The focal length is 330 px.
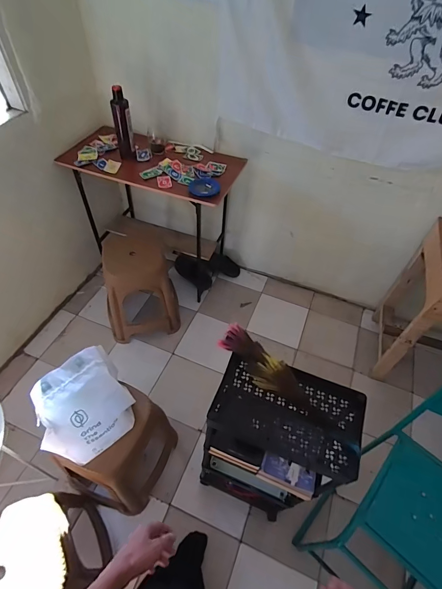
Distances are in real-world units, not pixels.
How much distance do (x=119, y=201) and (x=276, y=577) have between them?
6.235 ft

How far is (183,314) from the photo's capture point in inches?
72.96

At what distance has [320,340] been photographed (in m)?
1.782

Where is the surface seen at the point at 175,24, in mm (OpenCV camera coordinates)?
(-174, -1038, 1253)

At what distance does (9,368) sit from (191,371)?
2.871 ft

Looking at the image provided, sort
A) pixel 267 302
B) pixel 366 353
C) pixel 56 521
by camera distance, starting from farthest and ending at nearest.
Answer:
pixel 267 302
pixel 366 353
pixel 56 521

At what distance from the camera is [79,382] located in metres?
0.888

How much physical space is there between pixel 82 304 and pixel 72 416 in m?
1.114

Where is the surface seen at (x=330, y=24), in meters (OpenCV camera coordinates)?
(0.371, -0.911, 1.100)

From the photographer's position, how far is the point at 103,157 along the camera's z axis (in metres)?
1.503

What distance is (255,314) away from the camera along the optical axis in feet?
6.119

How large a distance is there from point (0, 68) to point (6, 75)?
0.081 feet

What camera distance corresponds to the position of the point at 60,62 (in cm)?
129.7

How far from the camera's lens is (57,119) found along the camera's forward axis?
138.8 centimetres

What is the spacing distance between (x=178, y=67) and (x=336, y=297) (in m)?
1.426

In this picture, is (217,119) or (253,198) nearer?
(217,119)

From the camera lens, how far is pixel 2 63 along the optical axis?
3.882ft

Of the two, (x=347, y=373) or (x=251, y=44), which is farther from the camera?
(x=347, y=373)

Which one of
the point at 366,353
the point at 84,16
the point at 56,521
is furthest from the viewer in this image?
the point at 366,353

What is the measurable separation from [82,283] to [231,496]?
137.5cm

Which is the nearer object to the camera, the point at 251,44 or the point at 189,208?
the point at 251,44

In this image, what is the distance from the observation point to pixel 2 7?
3.536 feet

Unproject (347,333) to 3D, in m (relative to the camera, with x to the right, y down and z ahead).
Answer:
(0.699, 0.213, 1.804)
